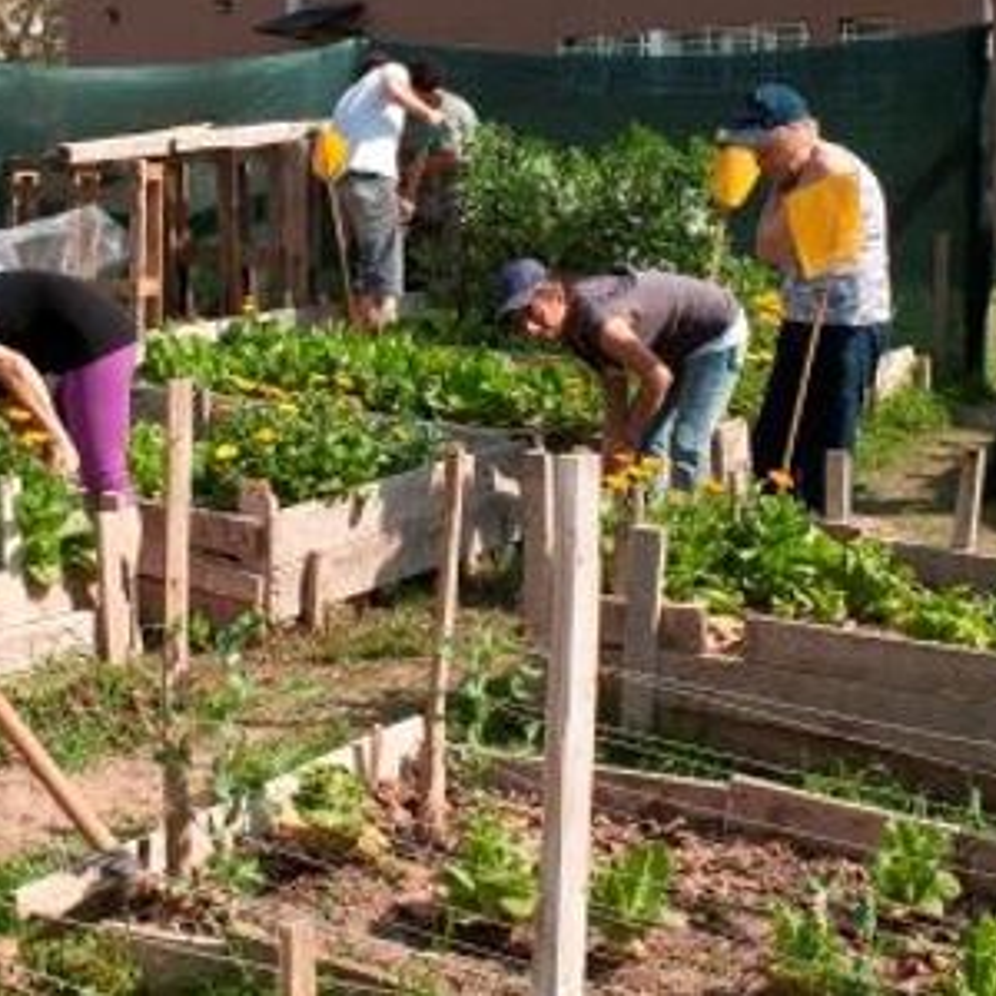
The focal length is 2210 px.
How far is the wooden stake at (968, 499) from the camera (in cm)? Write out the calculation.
Opposite edges: (974, 446), (965, 553)
Physical size ≈ 28.7 cm
Apparent size = sqrt((974 - 965)^2 + (553 - 446)^2) = 107 px
Distance from the camera = focal length * physical size / apparent size = 2210 * 28.7 / 107 = 592.8 cm
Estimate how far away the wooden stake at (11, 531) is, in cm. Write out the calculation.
Opposite edges: (9, 474), (10, 573)
Physical size ≈ 26.5 cm
Apparent size = sqrt((10 - 9)^2 + (573 - 474)^2) = 99 px
Distance from the camera = focal length * physical size / apparent size = 2210 * 26.5 / 99 = 591.6 cm
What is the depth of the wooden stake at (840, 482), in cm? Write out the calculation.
Opposite edges: (839, 448), (838, 524)
Physical size ≈ 20.7 cm
Apparent size = sqrt((839 - 838)^2 + (524 - 448)^2) = 76 px
Distance from the camera = focal length * physical size / apparent size = 2210 * 20.7 / 76 = 601.9 cm
